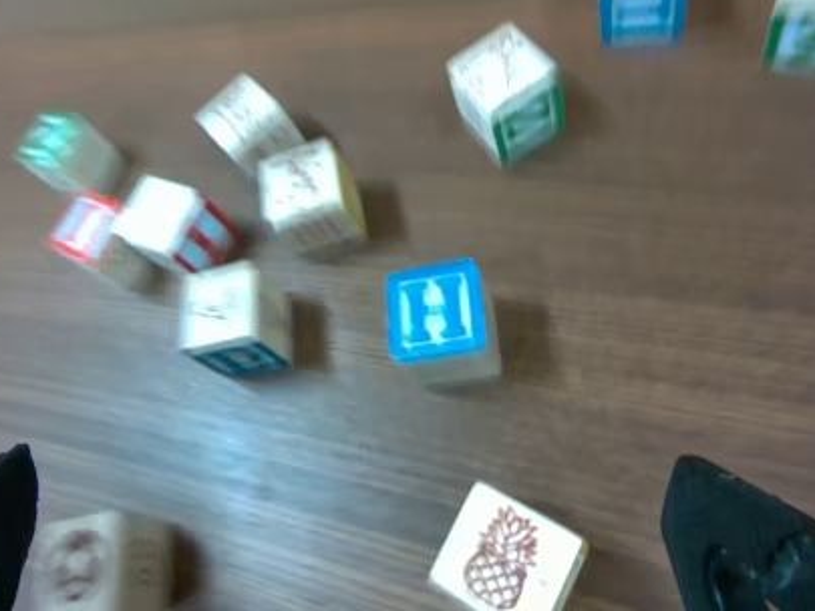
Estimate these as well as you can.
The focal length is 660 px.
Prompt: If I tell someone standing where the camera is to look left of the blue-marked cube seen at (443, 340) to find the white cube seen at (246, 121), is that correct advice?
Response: yes

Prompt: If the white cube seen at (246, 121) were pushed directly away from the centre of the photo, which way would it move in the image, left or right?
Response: left

